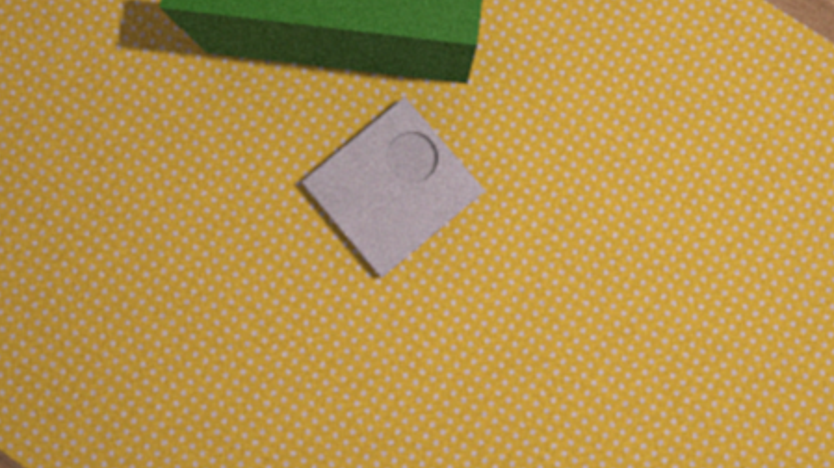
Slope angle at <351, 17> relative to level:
0°
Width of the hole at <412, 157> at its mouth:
4.1 centimeters
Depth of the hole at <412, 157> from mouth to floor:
0.6 centimeters
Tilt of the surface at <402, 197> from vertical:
90°
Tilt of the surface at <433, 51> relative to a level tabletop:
90°
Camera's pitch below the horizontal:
88°
